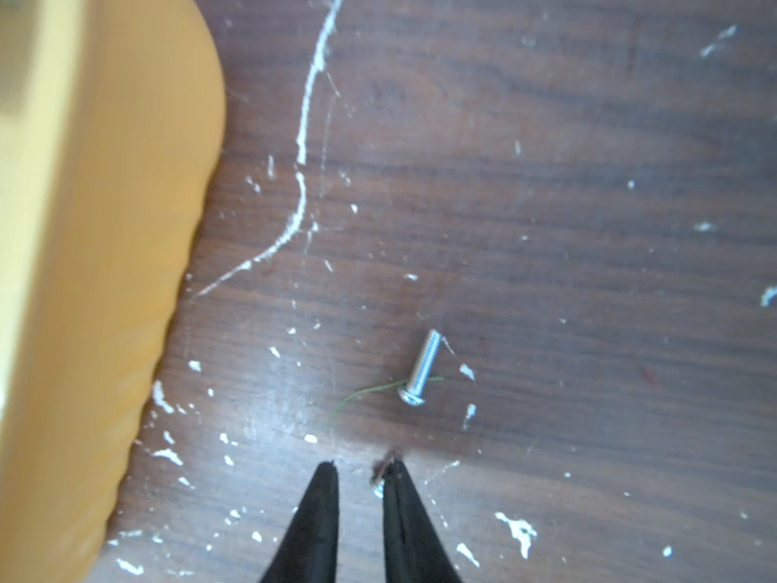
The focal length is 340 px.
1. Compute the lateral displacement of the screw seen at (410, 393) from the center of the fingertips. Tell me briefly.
That's 1.8 cm right.
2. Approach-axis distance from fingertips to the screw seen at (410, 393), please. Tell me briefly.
Looks like 2.4 cm.
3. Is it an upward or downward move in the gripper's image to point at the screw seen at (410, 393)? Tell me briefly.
Up in the wrist-cam view.
